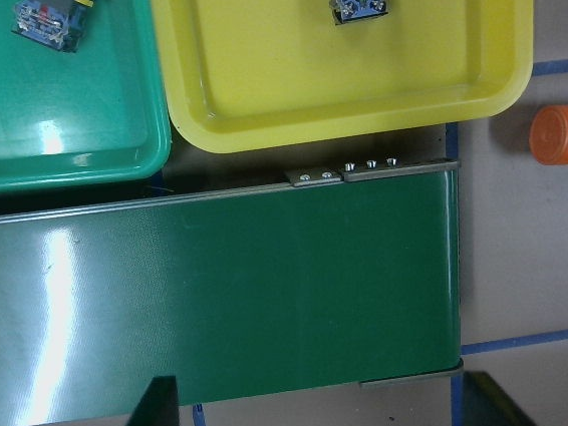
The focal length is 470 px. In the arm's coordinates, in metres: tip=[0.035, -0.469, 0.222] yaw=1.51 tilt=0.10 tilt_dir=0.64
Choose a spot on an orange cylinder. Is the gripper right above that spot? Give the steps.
Orange cylinder: pixel (566, 130)
Going straight down, the gripper lands at: (285, 259)
Error right in the picture ≈ 0.206 m
Error up in the picture ≈ 0.081 m
Picture right, in the arm's axes = (cos(yaw), sin(yaw)) = (cos(1.51), sin(1.51)) = (0.061, 0.998)
Picture up, in the arm's axes = (-sin(yaw), cos(yaw)) = (-0.998, 0.061)
Move = error right * picture right + error up * picture up = 0.206 * (0.061, 0.998) + 0.081 * (-0.998, 0.061) = (-0.068, 0.211) m
New position = tip + move = (0.035, -0.469) + (-0.068, 0.211) = (-0.033, -0.258) m
Distance to move = sqrt((-0.068)^2 + 0.211^2) = 0.222 m
Lined up (within 0.02 m)? 0.222 >= 0.02, so no
